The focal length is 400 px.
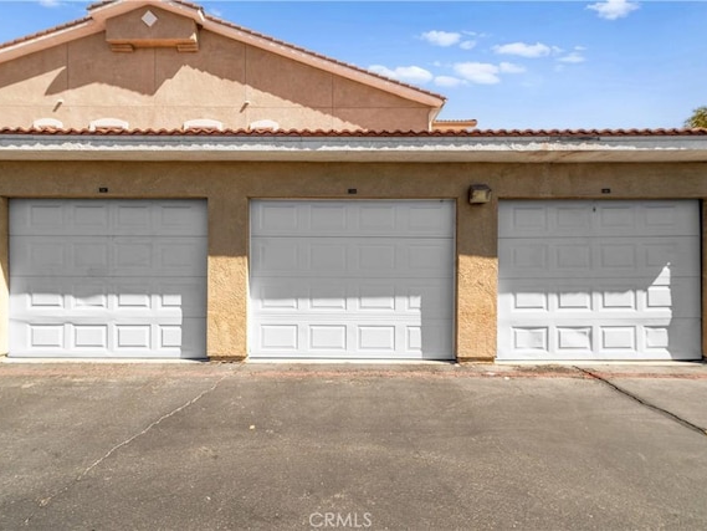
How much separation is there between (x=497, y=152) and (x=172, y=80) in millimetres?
8521

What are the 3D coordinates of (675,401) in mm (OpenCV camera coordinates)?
(3856, 1626, 4926)

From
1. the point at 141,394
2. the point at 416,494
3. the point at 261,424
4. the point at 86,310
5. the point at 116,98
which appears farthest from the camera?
the point at 116,98

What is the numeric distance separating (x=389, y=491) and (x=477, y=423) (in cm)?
156

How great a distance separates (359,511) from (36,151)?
6262mm

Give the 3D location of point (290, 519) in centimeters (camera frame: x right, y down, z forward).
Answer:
(-43, 171, 268)

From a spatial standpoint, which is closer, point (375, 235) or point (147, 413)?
point (147, 413)

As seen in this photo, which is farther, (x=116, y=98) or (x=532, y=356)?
(x=116, y=98)

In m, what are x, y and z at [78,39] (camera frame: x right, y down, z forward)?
(-7.06, -5.81, 10.02)

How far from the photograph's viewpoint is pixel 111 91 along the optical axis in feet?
32.6

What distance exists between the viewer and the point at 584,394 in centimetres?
507

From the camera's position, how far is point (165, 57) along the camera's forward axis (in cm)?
1008

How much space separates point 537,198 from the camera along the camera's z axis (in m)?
6.41

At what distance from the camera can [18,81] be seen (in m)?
9.99

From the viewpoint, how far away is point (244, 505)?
9.20ft

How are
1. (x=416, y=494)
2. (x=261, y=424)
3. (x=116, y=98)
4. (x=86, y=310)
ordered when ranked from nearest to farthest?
(x=416, y=494) < (x=261, y=424) < (x=86, y=310) < (x=116, y=98)

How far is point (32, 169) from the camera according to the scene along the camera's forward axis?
6.08 meters

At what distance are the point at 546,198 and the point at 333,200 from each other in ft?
11.0

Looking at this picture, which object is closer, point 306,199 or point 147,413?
point 147,413

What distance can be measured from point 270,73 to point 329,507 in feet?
33.2

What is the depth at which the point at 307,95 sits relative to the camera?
10.3 meters

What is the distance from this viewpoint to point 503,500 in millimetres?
2923

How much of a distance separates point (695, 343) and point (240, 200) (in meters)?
7.60
